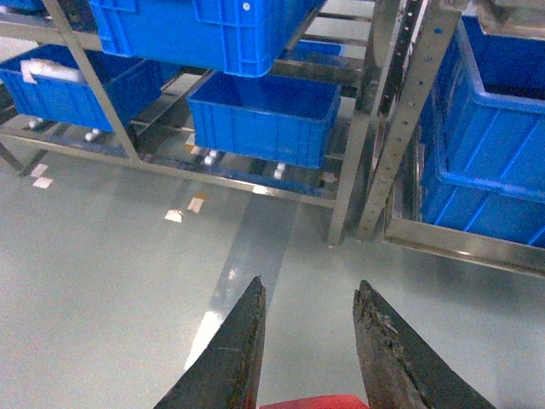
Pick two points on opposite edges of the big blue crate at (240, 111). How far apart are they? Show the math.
Physical span: about 41.3 cm
Endpoints: (189, 103), (330, 127)
Apparent span = sqrt((330 - 189)^2 + (127 - 103)^2) = 143 px
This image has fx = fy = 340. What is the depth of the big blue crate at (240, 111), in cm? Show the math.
Depth = focal length * physical span / apparent span = 340 * 41.3 / 143 = 98.2 cm
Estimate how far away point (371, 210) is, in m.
1.00
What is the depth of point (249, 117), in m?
0.96
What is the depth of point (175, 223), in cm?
123.6
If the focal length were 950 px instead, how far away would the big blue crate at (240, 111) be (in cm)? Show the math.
Depth = focal length * physical span / apparent span = 950 * 41.3 / 143 = 274.4 cm
